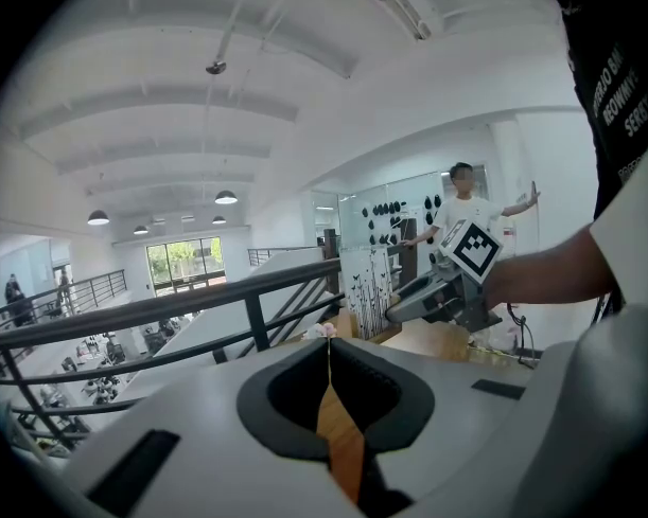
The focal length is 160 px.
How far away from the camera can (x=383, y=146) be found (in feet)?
5.473

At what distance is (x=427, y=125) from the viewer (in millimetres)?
1199

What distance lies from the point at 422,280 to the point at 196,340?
7.834 ft

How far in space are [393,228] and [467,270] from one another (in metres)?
3.948

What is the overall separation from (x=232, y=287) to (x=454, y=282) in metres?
0.663

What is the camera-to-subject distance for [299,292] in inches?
95.71

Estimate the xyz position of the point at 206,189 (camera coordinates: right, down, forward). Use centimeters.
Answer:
(-391.7, -234.0, 440.4)

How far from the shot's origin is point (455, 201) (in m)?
1.195

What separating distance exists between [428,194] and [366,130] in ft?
6.922

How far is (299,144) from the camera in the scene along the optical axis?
284.0 centimetres

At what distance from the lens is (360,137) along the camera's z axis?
1.841 meters

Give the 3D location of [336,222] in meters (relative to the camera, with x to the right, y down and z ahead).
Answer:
(0.367, -1.047, 4.557)

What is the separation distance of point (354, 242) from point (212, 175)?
15.800ft

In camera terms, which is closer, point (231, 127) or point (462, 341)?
point (462, 341)

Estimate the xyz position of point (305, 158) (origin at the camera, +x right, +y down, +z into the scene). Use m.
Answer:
(-0.349, -1.941, 2.780)

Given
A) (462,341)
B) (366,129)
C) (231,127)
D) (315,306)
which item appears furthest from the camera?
(231,127)

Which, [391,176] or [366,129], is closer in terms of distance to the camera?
[366,129]

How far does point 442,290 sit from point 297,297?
2.377 metres

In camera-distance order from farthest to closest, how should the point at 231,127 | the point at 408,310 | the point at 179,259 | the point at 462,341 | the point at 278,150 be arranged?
the point at 179,259 → the point at 278,150 → the point at 231,127 → the point at 462,341 → the point at 408,310

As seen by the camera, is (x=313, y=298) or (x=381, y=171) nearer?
(x=313, y=298)

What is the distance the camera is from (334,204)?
14.707 feet

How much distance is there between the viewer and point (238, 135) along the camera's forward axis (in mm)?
2895

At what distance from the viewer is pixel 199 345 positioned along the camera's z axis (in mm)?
505
